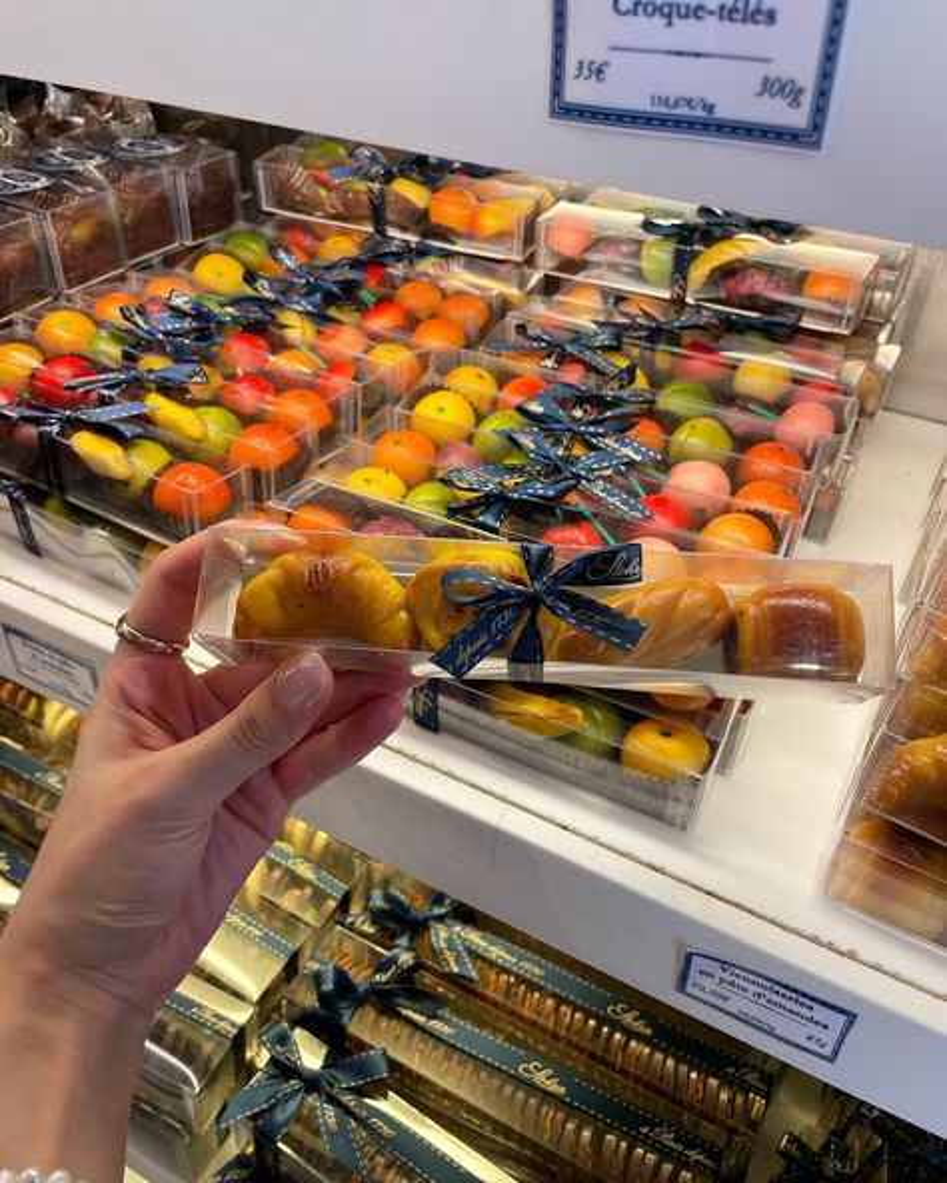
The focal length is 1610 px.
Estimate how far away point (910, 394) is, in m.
0.622
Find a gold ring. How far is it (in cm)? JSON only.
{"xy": [146, 638], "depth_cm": 46.9}
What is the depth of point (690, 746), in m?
0.437
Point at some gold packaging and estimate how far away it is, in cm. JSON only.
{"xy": [598, 1020], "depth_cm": 56.7}
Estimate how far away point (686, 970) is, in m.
0.433
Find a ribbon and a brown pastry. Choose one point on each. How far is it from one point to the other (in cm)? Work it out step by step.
Ribbon: at (532, 600), depth ≈ 40.4 cm
Brown pastry: at (664, 618), depth ≈ 40.8 cm
Difference in the image plane ≈ 3.4 cm
Depth difference = 40.8 - 40.4 = 0.4 cm
Distance = sqrt(difference in the image plane^2 + depth difference^2) = sqrt(3.4^2 + 0.4^2) = 3.4 cm
